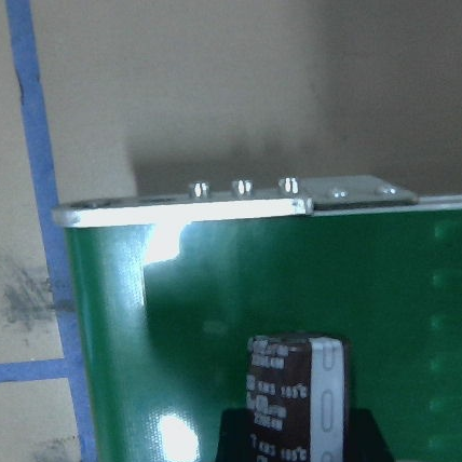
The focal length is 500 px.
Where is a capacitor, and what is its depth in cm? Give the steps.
Pixel: (298, 402)
Endpoints: (249, 425), (347, 425)
Apparent size = 347 − 249 = 98 px
Real size ≈ 2.6 cm
Distance from the camera = focal length × real size ÷ apparent size = 500 × 2.6 ÷ 98 = 13.3 cm
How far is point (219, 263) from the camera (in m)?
0.164
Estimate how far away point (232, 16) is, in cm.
20.6
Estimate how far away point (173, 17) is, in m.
0.205
